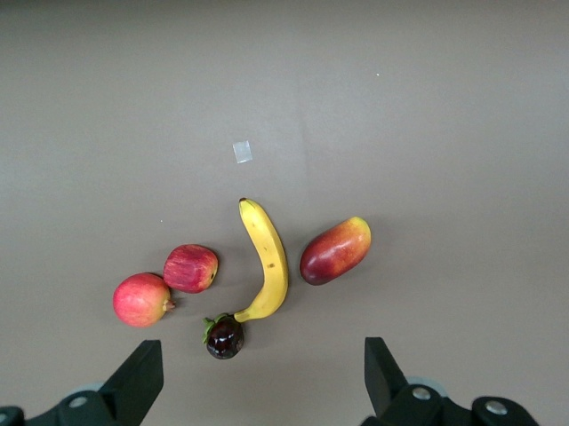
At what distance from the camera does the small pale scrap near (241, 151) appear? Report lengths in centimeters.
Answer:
52.2
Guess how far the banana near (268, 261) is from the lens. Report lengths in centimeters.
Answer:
50.5
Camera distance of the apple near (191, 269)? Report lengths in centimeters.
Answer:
48.2
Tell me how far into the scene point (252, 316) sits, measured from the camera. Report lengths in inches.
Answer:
20.8
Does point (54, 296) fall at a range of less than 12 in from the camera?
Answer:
no
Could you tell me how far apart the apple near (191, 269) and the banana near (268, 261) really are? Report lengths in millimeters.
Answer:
109
